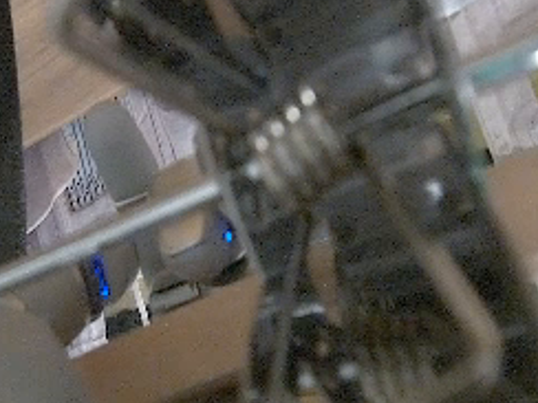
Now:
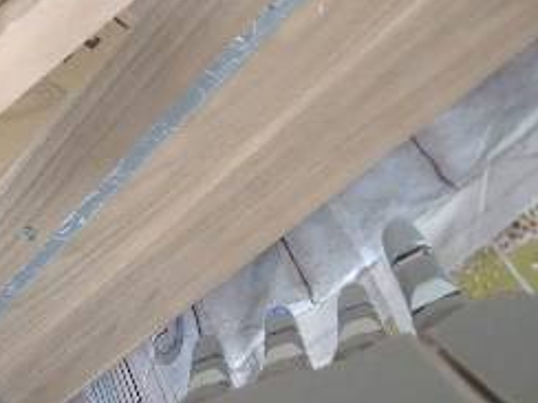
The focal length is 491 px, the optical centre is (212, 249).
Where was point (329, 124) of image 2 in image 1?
out of view
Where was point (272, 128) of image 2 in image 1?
out of view
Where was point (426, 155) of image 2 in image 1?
out of view
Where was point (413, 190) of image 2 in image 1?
out of view
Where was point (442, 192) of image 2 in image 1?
out of view
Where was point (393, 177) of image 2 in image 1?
out of view
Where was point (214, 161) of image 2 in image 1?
out of view
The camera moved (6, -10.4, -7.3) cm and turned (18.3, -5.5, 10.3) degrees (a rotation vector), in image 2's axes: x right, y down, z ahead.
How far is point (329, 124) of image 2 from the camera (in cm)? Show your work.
In image 1: out of view, so can't triangulate
Depth by eye ~ 46.5 cm
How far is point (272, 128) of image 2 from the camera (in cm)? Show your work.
In image 1: out of view, so can't triangulate
Depth by eye ~ 43.8 cm
